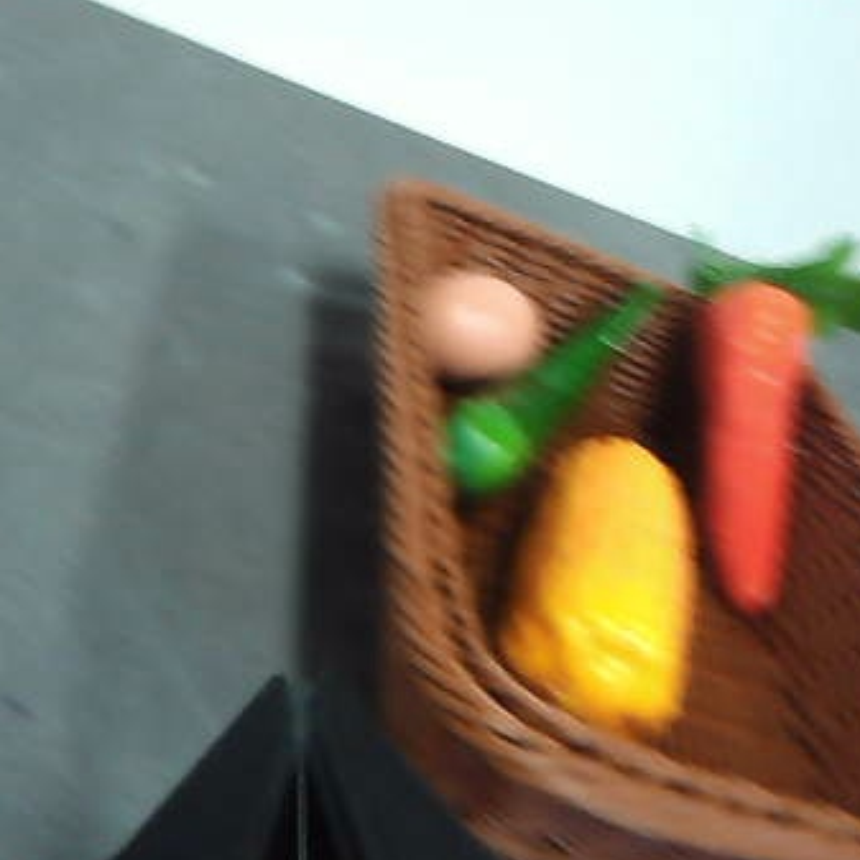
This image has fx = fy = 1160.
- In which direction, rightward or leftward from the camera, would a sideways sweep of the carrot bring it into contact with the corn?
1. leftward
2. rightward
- 1.
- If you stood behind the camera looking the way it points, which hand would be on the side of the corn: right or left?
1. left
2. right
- 2.
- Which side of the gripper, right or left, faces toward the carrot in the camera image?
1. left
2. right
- 2.
